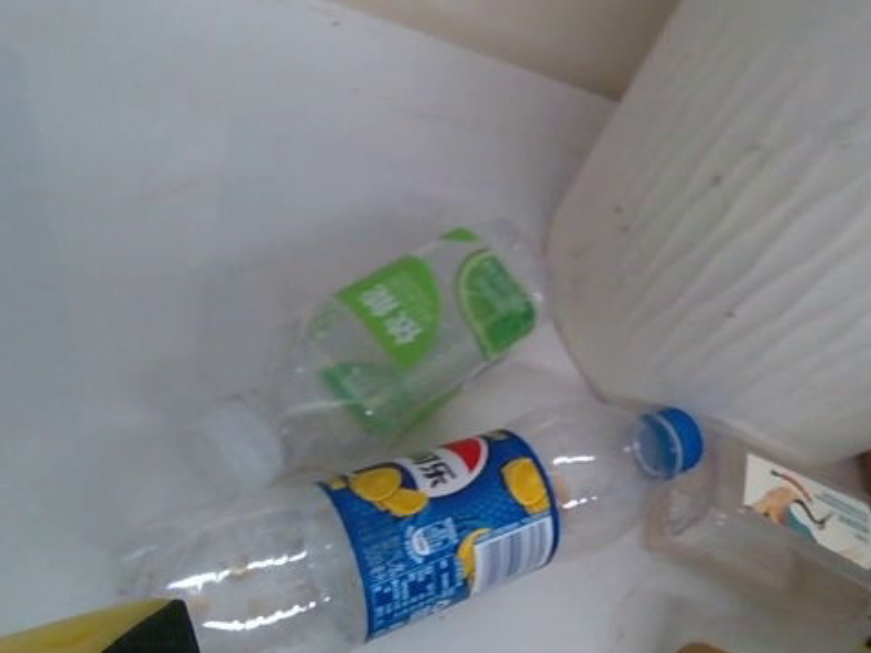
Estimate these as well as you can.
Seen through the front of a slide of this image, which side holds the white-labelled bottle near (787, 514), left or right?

right

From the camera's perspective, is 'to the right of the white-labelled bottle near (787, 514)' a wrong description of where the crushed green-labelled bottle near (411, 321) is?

yes

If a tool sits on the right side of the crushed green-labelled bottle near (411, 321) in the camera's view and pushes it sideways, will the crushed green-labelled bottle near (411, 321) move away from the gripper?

yes

